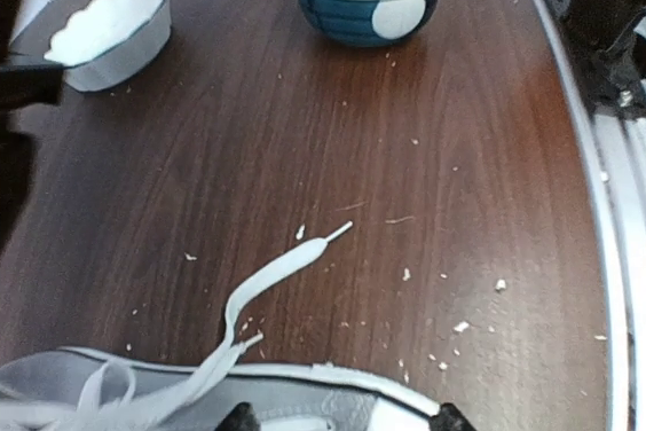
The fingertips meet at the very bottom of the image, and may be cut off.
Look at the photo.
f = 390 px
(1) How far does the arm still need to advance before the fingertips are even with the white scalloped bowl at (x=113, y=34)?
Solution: I'd say 32.0 centimeters.
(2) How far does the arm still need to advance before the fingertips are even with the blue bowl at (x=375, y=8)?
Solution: I'd say 20.2 centimeters.
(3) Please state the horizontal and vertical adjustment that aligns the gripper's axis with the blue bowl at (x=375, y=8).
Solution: Go 1.9 centimeters right and 12.2 centimeters up.
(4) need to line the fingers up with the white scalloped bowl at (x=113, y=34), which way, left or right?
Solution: From what I can see, left.
